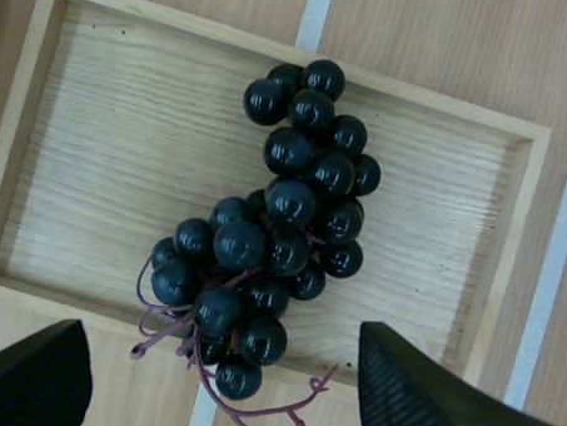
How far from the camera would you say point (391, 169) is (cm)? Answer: About 25.5 centimeters.
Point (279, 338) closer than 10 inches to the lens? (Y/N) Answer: Y
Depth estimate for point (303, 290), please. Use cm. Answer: I'd say 23.2 centimeters.
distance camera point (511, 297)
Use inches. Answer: 10.6 inches or so.
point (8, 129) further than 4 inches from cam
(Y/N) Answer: Y
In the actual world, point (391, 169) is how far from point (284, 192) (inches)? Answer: Looks like 3.1 inches.
